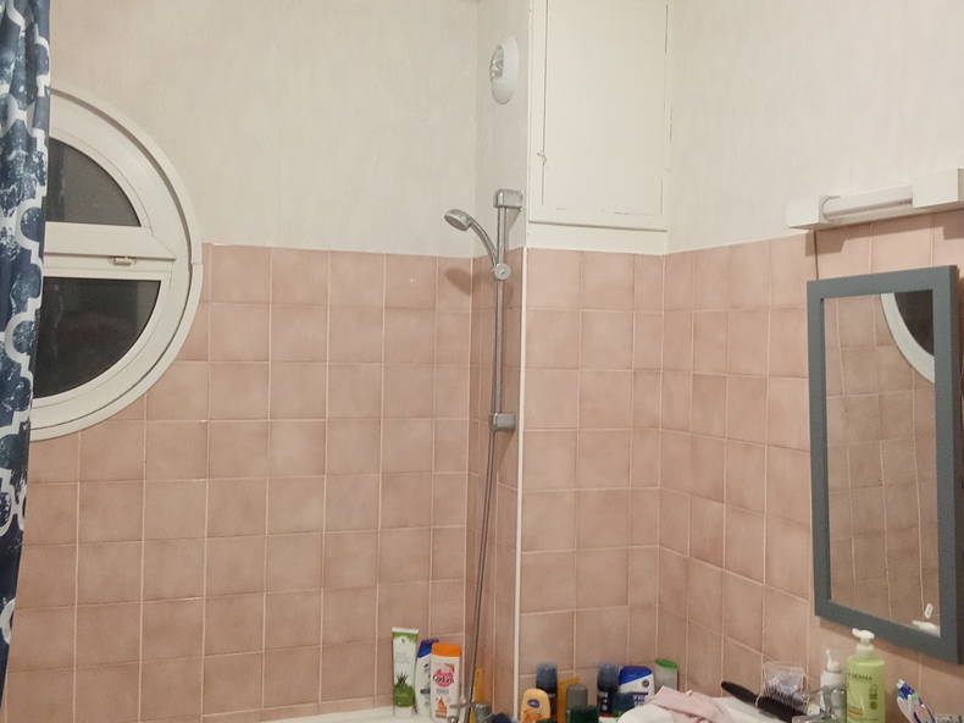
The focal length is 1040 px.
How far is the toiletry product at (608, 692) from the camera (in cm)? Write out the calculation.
Edges: (607, 663), (607, 716)
Actual span ≈ 13.2 cm
Span in pixels = 716 - 663 = 53 px
Distance = focal length × actual span / span in pixels = 1040 × 13.2 / 53 = 259.0 cm
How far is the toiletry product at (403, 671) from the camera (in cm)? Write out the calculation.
Edges: (405, 628), (405, 714)
Actual span ≈ 23.1 cm
Span in pixels = 714 - 628 = 86 px
Distance = focal length × actual span / span in pixels = 1040 × 23.1 / 86 = 279.3 cm
